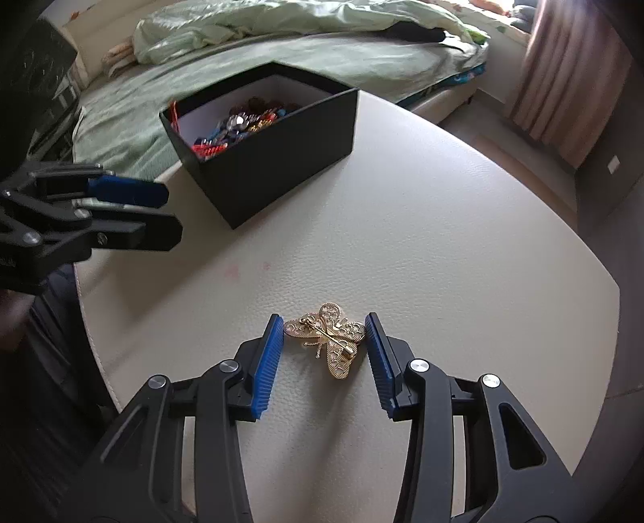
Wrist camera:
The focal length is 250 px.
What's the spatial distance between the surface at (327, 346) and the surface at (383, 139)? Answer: Around 0.18 m
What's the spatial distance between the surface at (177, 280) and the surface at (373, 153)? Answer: Around 0.18 m
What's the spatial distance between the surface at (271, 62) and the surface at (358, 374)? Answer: Around 0.25 m
